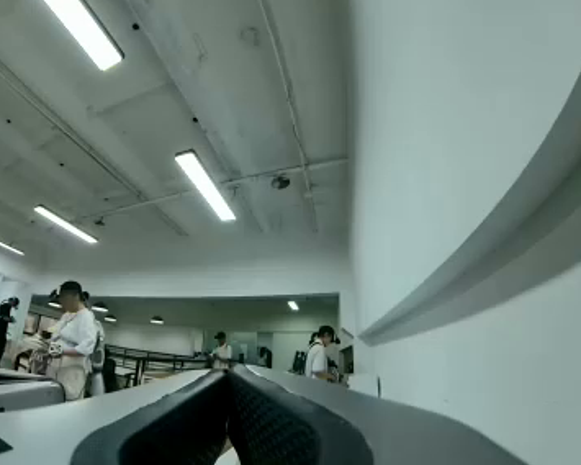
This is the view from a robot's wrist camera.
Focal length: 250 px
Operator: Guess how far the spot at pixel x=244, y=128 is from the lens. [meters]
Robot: 2.360 meters
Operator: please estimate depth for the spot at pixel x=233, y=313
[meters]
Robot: 5.425 meters
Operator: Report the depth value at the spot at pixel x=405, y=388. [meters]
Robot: 1.560 meters
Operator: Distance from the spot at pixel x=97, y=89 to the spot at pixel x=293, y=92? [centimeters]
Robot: 186.0 centimeters
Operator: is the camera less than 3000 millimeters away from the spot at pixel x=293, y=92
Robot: yes
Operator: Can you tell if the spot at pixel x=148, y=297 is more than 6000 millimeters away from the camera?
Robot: no
